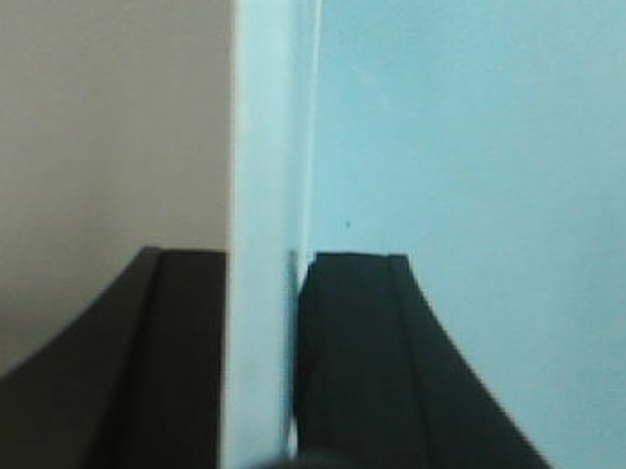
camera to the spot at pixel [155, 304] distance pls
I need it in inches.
4.0 inches
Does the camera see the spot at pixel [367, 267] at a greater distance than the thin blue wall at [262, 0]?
Yes
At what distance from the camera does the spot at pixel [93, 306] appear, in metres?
0.100 metres
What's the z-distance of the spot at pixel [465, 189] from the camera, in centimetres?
21.8 centimetres
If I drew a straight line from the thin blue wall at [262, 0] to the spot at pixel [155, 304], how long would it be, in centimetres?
3.7 centimetres
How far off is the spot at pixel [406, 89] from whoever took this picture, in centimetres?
22.2 centimetres
